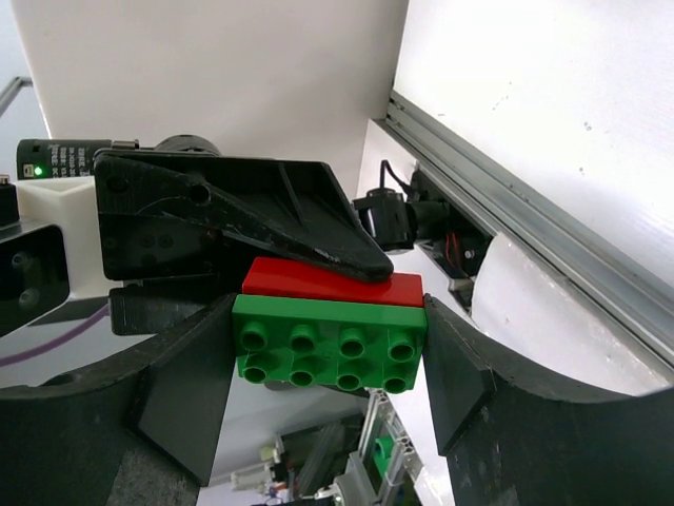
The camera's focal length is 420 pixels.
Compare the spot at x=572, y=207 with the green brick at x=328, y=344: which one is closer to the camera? The green brick at x=328, y=344
